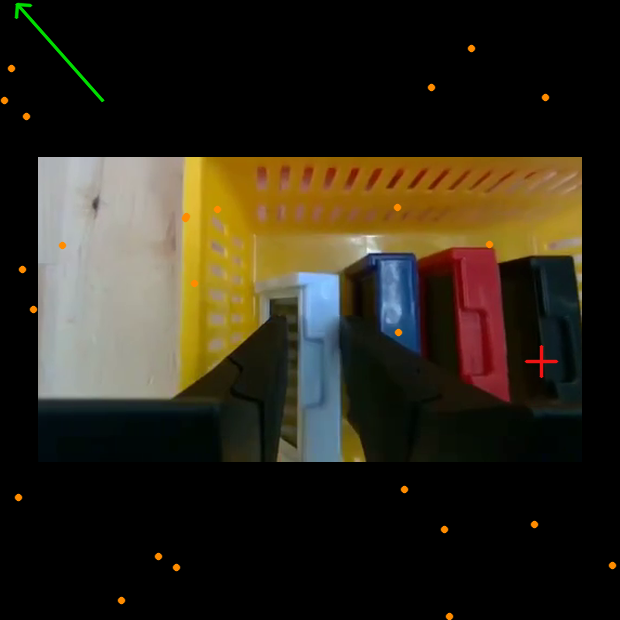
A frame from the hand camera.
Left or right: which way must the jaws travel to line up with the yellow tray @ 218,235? left
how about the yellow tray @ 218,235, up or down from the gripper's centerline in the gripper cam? up
